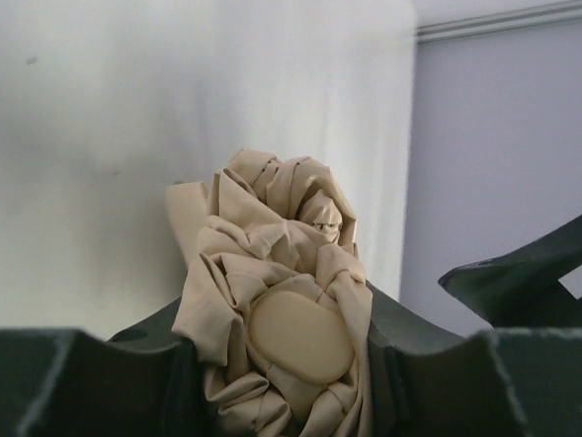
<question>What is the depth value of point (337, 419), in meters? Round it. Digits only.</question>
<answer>0.08</answer>
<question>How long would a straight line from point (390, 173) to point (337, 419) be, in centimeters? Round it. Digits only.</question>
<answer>59</answer>
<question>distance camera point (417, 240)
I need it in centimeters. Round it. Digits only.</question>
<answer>82</answer>
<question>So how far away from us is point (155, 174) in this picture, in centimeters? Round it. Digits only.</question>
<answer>20</answer>
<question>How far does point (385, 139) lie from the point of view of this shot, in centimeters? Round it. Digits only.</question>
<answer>59</answer>
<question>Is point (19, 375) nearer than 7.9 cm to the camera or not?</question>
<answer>Yes</answer>
